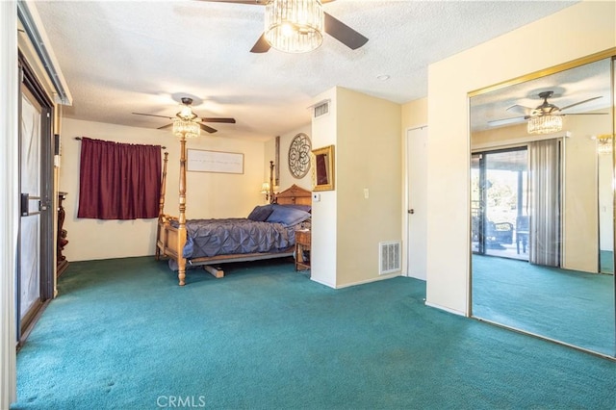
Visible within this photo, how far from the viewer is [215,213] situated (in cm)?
643

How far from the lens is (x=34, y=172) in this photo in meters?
2.81

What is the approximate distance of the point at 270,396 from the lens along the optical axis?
1.61 metres

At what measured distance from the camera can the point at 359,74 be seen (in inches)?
131

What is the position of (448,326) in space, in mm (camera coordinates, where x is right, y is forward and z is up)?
(1181, 2521, -1027)

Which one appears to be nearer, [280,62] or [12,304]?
[12,304]

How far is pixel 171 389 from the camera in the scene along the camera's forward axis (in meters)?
1.66

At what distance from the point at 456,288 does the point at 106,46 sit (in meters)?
3.94

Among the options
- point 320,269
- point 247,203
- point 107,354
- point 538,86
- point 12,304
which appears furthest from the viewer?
point 247,203

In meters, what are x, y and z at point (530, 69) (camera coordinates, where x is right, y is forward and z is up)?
(1.80, 2.42, 1.09)

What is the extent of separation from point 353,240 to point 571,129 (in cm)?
234

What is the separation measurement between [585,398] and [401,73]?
120 inches

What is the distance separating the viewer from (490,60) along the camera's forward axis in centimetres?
265

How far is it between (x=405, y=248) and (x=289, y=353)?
2.75 metres

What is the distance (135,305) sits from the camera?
299cm

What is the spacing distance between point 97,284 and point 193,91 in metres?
2.71

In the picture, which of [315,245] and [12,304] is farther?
[315,245]

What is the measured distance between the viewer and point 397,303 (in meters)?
3.09

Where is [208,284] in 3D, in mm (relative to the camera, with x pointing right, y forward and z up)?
(-1261, 3783, -1005)

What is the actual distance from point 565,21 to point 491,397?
2.65 m

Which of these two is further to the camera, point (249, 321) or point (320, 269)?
point (320, 269)

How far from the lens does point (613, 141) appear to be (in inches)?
81.7

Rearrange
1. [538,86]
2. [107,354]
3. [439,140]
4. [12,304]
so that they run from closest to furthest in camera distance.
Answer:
[12,304] < [107,354] < [538,86] < [439,140]
